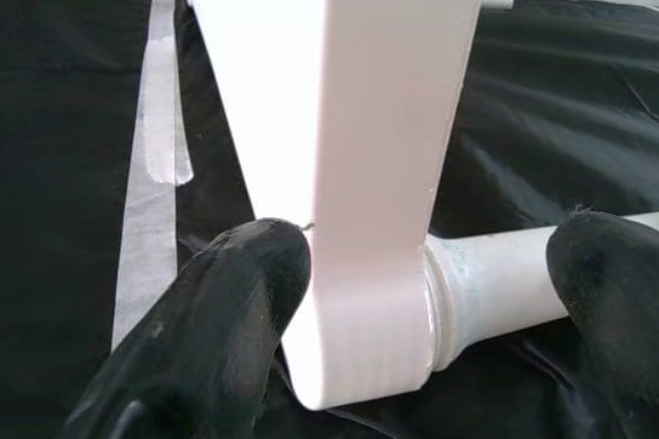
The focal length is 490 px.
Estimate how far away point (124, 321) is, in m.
0.19
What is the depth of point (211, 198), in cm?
26.1
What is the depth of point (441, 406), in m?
0.18
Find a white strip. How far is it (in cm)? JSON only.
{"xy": [148, 244], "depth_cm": 22.8}
